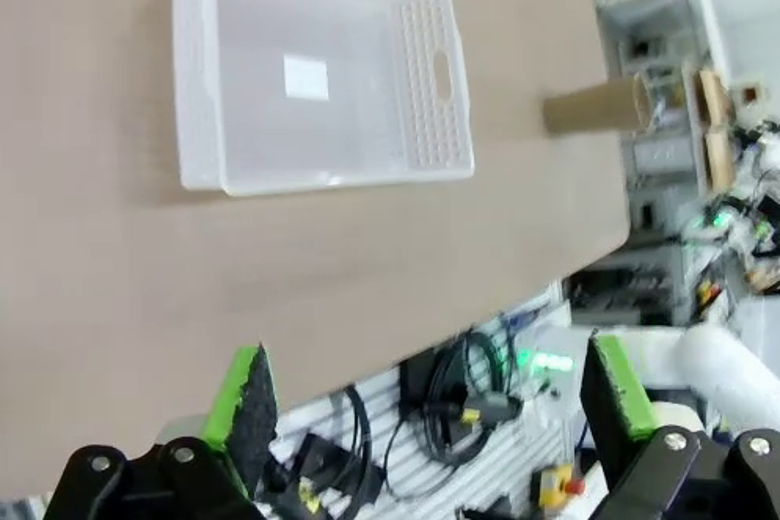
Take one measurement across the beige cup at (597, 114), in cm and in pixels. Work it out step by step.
Real size ~ 6.9 cm
Endpoints: (595, 85), (599, 131)
Size in pixels = sqrt((599 - 595)**2 + (131 - 85)**2) = 46 px
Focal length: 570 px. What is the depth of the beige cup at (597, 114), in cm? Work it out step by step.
Depth = focal length * real size / size in pixels = 570 * 6.9 / 46 = 85.5 cm
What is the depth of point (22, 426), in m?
0.28
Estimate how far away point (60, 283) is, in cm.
31.3
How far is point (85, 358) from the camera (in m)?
0.32
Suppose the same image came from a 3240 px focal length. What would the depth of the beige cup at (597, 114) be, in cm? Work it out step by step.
Depth = focal length * real size / size in pixels = 3240 * 6.9 / 46 = 486.0 cm
